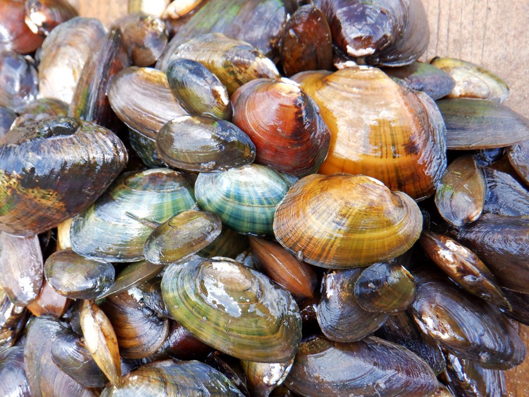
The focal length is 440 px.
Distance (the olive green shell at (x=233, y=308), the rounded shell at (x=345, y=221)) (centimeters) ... 7
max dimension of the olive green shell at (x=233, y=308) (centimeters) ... 8
